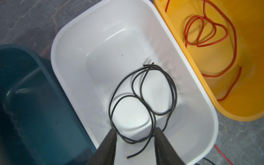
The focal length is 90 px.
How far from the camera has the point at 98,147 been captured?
0.226 feet

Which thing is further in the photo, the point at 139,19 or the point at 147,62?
the point at 147,62

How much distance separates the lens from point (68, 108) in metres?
0.126

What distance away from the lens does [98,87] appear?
0.188 m

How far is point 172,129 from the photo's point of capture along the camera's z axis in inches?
7.11

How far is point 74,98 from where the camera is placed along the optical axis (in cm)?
13.0

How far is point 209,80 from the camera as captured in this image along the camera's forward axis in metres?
0.188

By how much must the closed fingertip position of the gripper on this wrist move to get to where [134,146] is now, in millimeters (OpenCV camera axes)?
(2, 67, 85)

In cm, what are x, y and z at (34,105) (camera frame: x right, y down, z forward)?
(-20.3, 4.6, 19.0)

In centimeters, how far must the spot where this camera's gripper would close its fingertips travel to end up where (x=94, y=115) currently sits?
8.3

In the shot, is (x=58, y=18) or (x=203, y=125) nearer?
(x=203, y=125)

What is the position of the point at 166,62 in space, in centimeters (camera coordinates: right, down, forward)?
(6.0, -3.1, 17.0)

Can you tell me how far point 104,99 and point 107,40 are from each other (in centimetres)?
11.1

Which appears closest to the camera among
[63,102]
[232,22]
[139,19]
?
[63,102]

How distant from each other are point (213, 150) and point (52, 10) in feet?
1.421

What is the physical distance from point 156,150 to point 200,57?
186 mm

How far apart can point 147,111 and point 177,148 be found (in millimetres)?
72

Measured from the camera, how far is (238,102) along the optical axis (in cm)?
15.8

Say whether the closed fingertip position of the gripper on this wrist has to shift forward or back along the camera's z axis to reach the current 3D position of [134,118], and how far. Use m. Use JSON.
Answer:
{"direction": "forward", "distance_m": 0.094}

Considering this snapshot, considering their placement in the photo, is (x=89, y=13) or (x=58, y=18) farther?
(x=58, y=18)

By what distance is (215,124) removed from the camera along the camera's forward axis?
126 millimetres

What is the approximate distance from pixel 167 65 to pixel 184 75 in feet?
0.124

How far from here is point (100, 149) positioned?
66 millimetres

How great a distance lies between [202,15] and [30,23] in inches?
14.25

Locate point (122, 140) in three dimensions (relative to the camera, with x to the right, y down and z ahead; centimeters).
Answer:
(-2.1, 10.7, 17.9)

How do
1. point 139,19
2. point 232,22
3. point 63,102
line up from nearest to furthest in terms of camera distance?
point 63,102
point 139,19
point 232,22

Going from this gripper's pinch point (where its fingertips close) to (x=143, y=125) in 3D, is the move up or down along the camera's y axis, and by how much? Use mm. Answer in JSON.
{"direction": "down", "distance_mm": 34}
